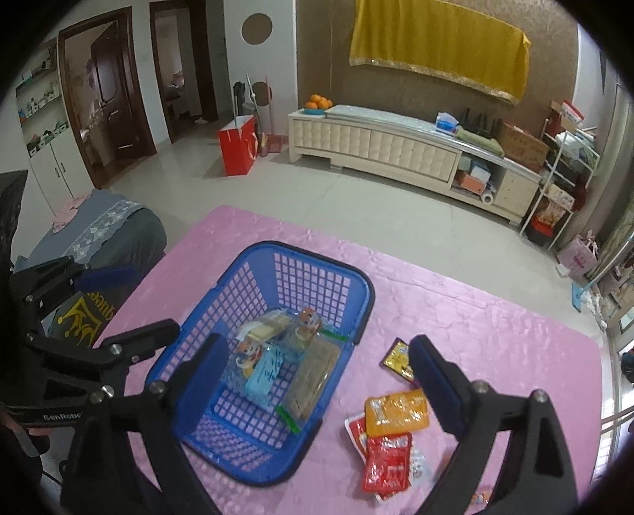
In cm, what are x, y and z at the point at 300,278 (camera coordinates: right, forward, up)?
(-2.4, 33.4, -1.3)

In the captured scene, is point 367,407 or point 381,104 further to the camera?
point 381,104

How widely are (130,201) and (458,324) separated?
1.063 metres

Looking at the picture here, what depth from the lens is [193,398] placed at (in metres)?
0.070

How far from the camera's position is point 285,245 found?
315mm

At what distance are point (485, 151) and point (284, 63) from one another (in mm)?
1540

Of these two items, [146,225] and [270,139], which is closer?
[146,225]

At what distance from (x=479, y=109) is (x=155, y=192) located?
2422 mm

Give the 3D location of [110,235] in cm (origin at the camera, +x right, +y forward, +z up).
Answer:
(-64.7, 54.6, 10.6)

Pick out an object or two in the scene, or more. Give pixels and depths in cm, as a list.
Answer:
- dark purple packet (398, 359): 32.9 cm
- orange pouch (396, 412): 27.4 cm
- green-edged pack (313, 380): 26.4 cm
- red pouch (386, 466): 22.1 cm
- table (495, 341): 34.0 cm
- light-blue packet (264, 374): 29.2 cm

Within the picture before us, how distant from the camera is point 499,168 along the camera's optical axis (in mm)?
1079

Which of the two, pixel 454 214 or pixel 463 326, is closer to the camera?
pixel 463 326

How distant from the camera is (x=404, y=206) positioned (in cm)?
130.2

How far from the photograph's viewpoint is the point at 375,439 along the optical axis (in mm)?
251

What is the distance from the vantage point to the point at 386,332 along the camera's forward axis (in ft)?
1.202

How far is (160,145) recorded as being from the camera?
213.7 cm

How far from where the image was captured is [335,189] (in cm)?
140.0

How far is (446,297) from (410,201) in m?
1.093
